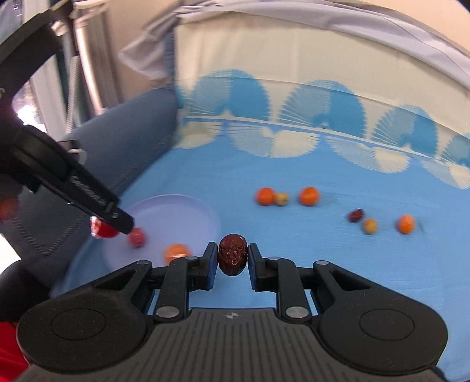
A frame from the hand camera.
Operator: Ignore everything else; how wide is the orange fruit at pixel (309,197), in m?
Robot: 0.043 metres.
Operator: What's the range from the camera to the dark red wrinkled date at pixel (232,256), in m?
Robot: 0.132 metres.
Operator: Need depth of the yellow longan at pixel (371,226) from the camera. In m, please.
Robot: 0.334 metres.
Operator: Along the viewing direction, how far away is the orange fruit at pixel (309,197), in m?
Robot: 0.406 metres.
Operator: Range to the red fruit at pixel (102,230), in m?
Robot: 0.185 metres.
